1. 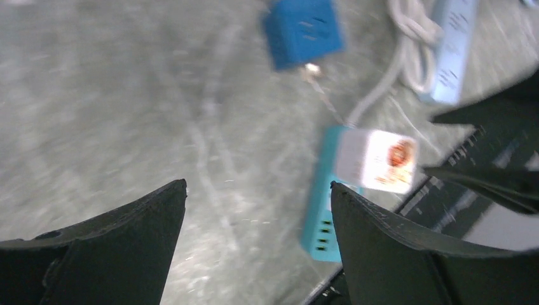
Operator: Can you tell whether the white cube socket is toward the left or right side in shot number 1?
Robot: right
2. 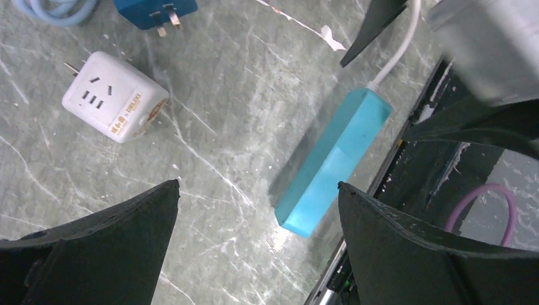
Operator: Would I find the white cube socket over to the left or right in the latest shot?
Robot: left
